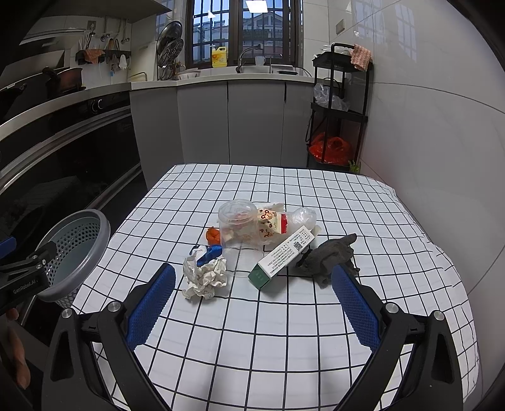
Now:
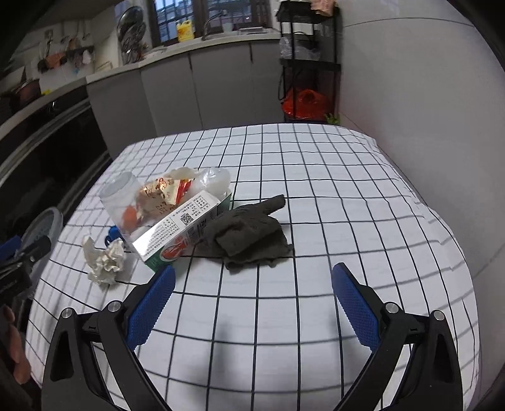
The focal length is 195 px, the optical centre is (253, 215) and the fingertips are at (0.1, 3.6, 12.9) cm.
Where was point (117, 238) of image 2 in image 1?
[219, 256]
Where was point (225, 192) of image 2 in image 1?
[313, 227]
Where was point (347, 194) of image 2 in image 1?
[383, 235]
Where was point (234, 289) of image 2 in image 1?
[326, 299]
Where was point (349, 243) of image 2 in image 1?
[389, 269]
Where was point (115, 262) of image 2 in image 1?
[221, 278]
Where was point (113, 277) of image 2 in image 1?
[214, 292]
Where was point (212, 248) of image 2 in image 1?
[312, 269]
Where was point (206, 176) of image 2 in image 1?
[302, 215]
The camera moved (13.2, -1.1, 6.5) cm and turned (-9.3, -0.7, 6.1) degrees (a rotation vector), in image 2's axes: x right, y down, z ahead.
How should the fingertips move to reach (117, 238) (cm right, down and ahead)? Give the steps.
Same point in image 1: (219, 256)
Lens distortion: too large to triangulate
Estimated depth ≈ 21.2 cm
Right of the camera ≈ -18.2 cm
Down from the camera ≈ 3.0 cm
Offset = (right, down, depth) - fingertips = (-18.2, 3.0, 21.2) - (0.1, 3.6, 12.9) = (-18.3, -0.6, 8.3) cm
Would closing now pinch that exact spot? no
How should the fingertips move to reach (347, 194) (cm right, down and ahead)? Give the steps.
Same point in image 1: (383, 235)
Lens distortion: too large to triangulate
Estimated depth ≈ 26.7 cm
Right of the camera ≈ 14.1 cm
Down from the camera ≈ -3.1 cm
Offset = (right, down, depth) - fingertips = (14.1, -3.1, 26.7) - (0.1, 3.6, 12.9) = (14.0, -6.7, 13.8) cm
Would closing now pinch that exact spot? no
